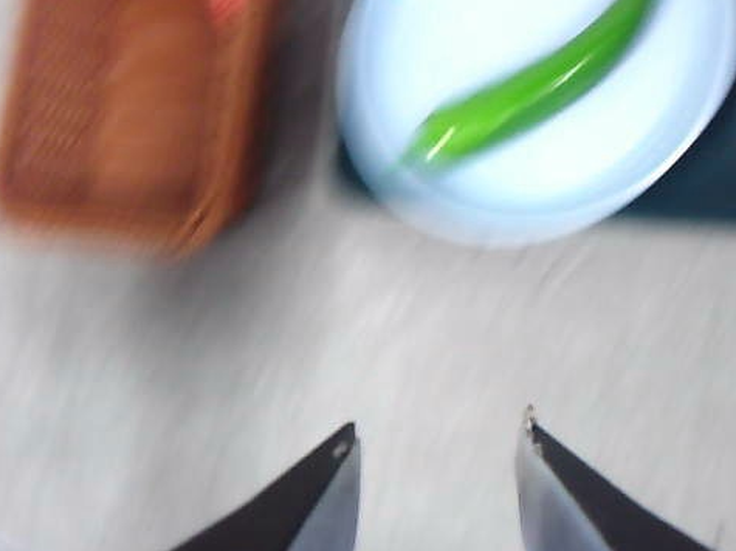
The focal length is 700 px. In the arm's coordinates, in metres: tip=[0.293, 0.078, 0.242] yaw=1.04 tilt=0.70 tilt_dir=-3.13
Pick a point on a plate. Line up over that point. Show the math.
Plate: pixel (676, 154)
Going straight down, the gripper lands at: (629, 467)
Error right in the image ≈ 0.031 m
Error up in the image ≈ 0.137 m
Image right, in the arm's axes = (cos(yaw), sin(yaw)) = (cos(1.04), sin(1.04)) = (0.506, 0.862)
Image up, in the arm's axes = (-sin(yaw), cos(yaw)) = (-0.862, 0.506)
Move = error right × image right + error up × image up = 0.031 × (0.506, 0.862) + 0.137 × (-0.862, 0.506) = (-0.102, 0.096) m
Goal = tip + move = (0.293, 0.078) + (-0.102, 0.096) = (0.191, 0.174) m
Length of the move = √((-0.102)² + 0.096²) = 0.140 m
Lined up before the move (within 0.02 m)? 0.140 ≥ 0.02, so no
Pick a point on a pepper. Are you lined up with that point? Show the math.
Pepper: pixel (544, 79)
Going straight down, the gripper lands at: (629, 467)
Error right in the image ≈ -0.026 m
Error up in the image ≈ 0.180 m
Image right, in the arm's axes = (cos(yaw), sin(yaw)) = (cos(1.04), sin(1.04)) = (0.506, 0.862)
Image up, in the arm's axes = (-sin(yaw), cos(yaw)) = (-0.862, 0.506)
Move = error right × image right + error up × image up = -0.026 × (0.506, 0.862) + 0.180 × (-0.862, 0.506) = (-0.168, 0.069) m
Goal = tip + move = (0.293, 0.078) + (-0.168, 0.069) = (0.125, 0.147) m
Length of the move = √((-0.168)² + 0.069²) = 0.182 m
Lined up (within 0.02 m)? 0.182 ≥ 0.02, so no
